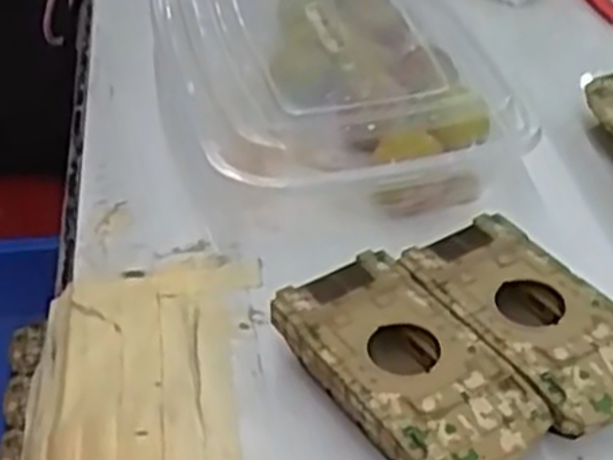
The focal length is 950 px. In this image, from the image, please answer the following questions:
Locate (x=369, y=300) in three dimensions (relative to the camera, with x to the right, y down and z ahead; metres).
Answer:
(0.022, 0.025, 0.337)

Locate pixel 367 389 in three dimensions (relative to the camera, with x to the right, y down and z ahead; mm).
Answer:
(20, 52, 306)

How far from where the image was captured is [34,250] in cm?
73.9

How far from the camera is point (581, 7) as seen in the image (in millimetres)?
561

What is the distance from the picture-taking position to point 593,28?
545 millimetres

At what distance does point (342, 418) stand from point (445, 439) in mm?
46

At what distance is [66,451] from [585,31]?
38.2 cm

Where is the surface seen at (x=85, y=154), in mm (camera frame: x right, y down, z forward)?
(-105, -36, 452)

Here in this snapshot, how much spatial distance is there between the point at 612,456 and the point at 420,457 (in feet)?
0.240

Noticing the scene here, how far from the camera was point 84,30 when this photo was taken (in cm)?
54.4

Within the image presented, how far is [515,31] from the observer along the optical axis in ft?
1.781

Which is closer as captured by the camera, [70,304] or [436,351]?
[436,351]

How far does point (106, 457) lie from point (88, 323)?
0.075m

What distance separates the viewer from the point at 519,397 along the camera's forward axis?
0.999 ft

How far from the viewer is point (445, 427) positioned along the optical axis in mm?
294

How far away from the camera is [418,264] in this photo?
35.0 cm

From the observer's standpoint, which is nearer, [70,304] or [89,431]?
[89,431]

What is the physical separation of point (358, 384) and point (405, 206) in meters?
0.117

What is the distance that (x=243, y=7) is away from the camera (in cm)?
50.3

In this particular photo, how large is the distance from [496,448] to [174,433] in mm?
106

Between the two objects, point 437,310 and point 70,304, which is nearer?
point 437,310
